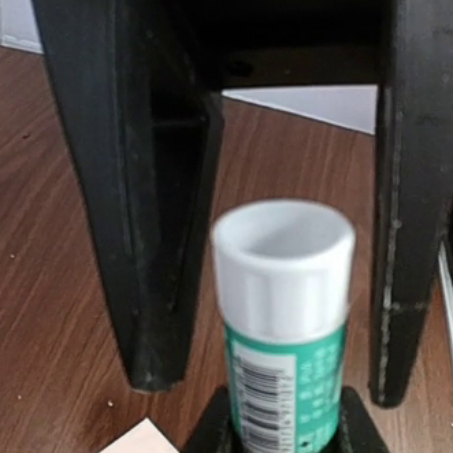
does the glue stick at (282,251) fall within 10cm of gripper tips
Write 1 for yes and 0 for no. 1
